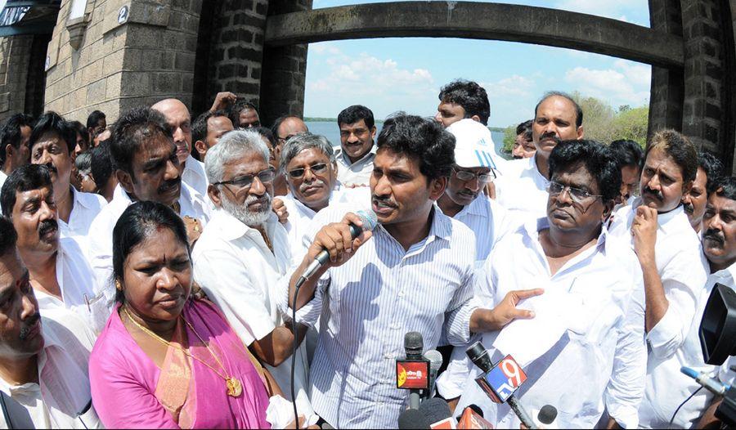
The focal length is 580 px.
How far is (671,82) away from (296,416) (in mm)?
8645

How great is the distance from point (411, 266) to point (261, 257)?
2.13 ft

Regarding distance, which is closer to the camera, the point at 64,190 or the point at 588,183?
the point at 588,183

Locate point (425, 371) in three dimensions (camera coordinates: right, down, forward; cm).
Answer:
(18, 49, 184)

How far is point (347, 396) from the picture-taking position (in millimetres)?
2332

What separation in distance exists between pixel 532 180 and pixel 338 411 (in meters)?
2.23

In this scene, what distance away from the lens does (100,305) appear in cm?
233

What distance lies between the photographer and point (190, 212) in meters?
3.50

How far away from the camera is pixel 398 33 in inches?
319

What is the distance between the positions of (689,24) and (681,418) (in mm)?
6999

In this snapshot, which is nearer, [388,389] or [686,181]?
[388,389]

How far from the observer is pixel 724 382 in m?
2.64

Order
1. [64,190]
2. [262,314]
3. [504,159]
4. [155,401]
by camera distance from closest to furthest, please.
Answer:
[155,401]
[262,314]
[64,190]
[504,159]

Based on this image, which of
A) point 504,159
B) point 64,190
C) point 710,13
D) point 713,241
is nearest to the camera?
point 713,241

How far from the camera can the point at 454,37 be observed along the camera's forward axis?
320 inches

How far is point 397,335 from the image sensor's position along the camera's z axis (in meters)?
2.29

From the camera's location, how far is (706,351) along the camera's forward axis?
2041mm

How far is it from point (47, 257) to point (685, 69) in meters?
8.38

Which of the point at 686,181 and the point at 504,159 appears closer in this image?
the point at 686,181

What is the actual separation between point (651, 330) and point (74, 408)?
7.83ft

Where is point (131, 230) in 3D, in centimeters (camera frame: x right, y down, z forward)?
(-82, 5, 202)

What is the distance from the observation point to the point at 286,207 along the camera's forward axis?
341 cm

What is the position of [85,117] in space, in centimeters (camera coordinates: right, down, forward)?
(-386, -134, 796)
